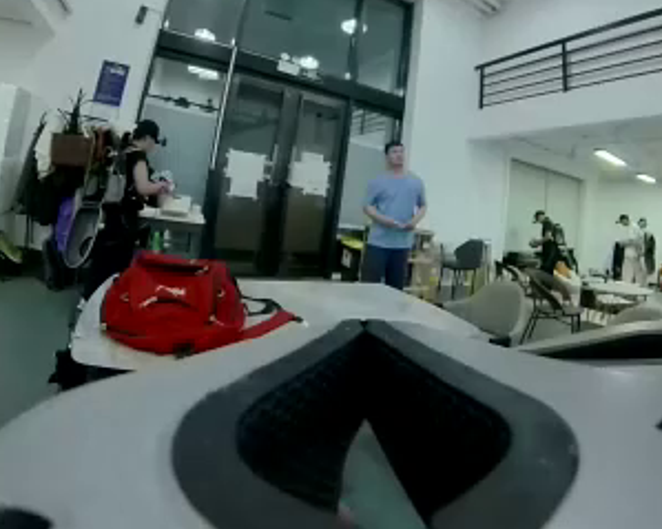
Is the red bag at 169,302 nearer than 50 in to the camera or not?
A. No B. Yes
B
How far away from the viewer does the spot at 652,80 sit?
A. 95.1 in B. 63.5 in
A
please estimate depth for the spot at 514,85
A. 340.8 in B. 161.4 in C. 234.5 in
B
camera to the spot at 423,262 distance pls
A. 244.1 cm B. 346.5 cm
B
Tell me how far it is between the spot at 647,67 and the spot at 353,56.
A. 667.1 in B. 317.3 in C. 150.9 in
C
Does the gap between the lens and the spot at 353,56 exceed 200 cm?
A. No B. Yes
B
